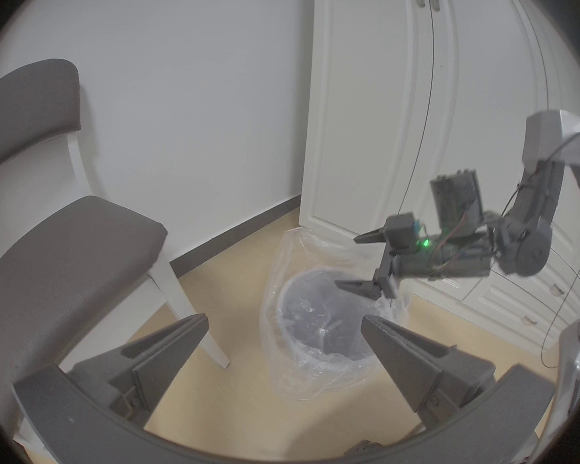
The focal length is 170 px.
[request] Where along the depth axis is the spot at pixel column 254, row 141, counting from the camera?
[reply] 664 mm
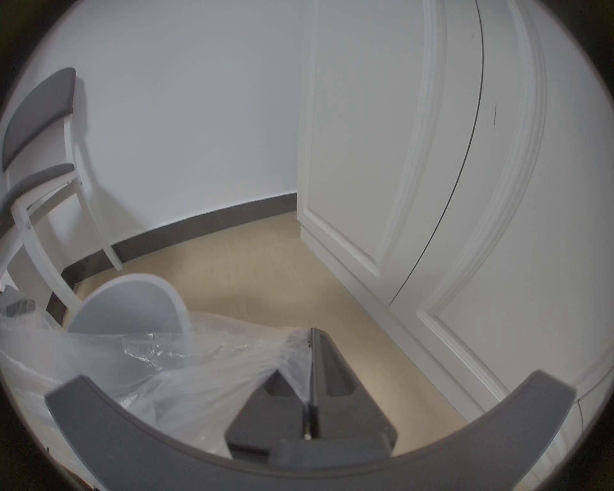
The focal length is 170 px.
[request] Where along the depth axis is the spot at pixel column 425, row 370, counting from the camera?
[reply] 256 mm
